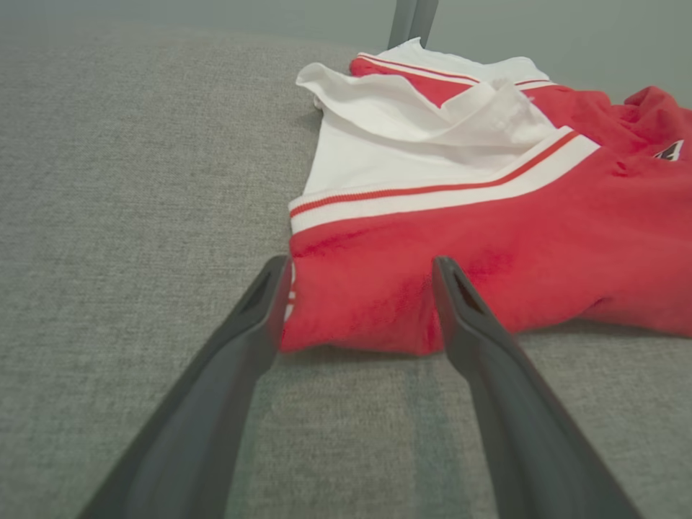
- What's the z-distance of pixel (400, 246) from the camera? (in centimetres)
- 12.6 centimetres
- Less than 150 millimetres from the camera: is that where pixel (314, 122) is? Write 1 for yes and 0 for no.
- 0
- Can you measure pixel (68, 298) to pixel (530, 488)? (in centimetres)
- 12.9 centimetres
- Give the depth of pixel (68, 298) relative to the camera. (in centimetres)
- 10.8 centimetres
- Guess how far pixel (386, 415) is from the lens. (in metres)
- 0.102 metres
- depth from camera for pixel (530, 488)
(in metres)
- 0.056 metres
